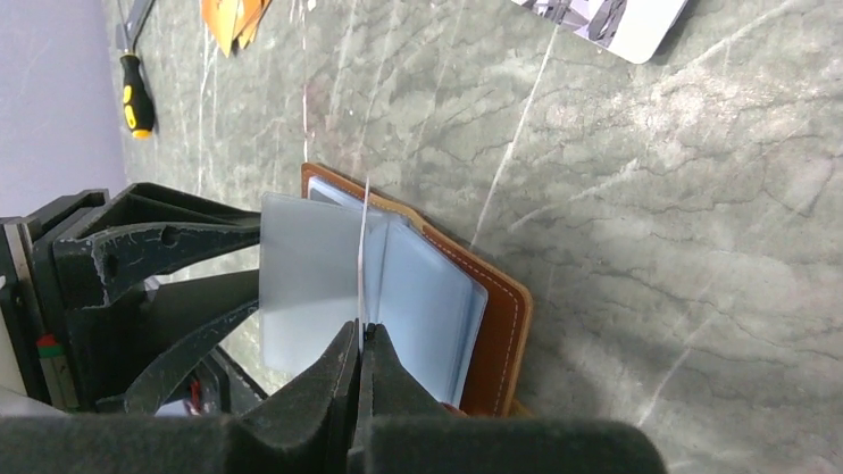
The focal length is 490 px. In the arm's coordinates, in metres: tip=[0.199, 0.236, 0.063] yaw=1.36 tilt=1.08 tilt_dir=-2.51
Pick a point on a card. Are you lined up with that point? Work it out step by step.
Card: at (624, 25)
Going straight down, the gripper lands at: (441, 313)
Offset right in the image ≈ 0.044 m
Offset up in the image ≈ 0.084 m
Image right, in the arm's axes = (cos(yaw), sin(yaw)) = (cos(1.36), sin(1.36)) = (0.209, 0.978)
Image up, in the arm's axes = (-sin(yaw), cos(yaw)) = (-0.978, 0.209)
Move = offset right × image right + offset up × image up = 0.044 × (0.209, 0.978) + 0.084 × (-0.978, 0.209) = (-0.073, 0.061) m
New position = tip + move = (0.199, 0.236) + (-0.073, 0.061) = (0.126, 0.297) m
Length of the move = √((-0.073)² + 0.061²) = 0.095 m
Lined up (within 0.02 m)? 0.095 ≥ 0.02, so no
